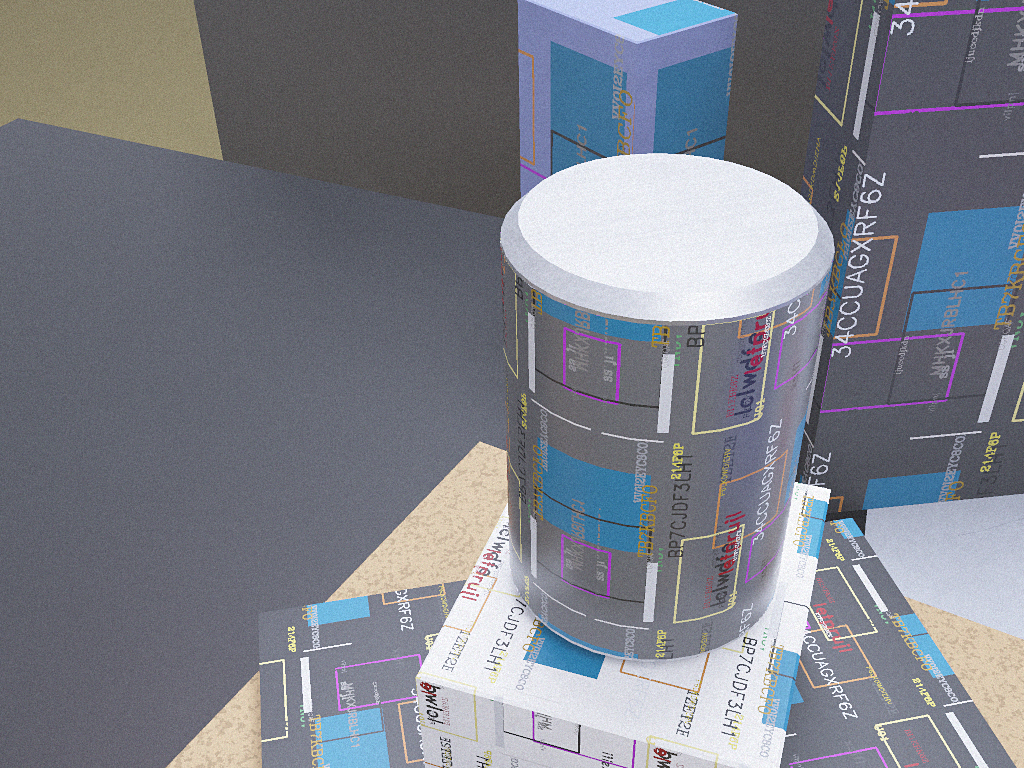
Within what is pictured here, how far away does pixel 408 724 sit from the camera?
35.6 cm

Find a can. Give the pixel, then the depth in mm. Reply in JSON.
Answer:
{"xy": [656, 396], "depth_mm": 231}

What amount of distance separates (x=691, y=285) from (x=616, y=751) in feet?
0.40

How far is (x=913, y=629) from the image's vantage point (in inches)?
15.10

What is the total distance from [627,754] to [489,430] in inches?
13.23

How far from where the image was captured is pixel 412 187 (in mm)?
1149

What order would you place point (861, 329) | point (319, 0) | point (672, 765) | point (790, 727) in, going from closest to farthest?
point (672, 765) → point (790, 727) → point (861, 329) → point (319, 0)

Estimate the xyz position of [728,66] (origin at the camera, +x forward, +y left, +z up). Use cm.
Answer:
(57.5, -11.2, 16.4)

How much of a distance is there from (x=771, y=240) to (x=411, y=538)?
0.24m

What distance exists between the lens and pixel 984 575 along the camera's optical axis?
0.50m

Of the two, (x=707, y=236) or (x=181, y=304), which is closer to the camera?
(x=707, y=236)

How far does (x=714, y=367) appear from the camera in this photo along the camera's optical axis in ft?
0.74

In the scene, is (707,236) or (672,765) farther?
(672,765)

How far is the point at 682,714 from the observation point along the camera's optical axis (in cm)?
27.1

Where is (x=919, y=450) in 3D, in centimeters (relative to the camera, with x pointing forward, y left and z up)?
(52.1, -19.1, -3.1)

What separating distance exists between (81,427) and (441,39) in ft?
1.90

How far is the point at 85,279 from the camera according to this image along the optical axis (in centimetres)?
73.6

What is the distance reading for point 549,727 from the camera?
276 mm
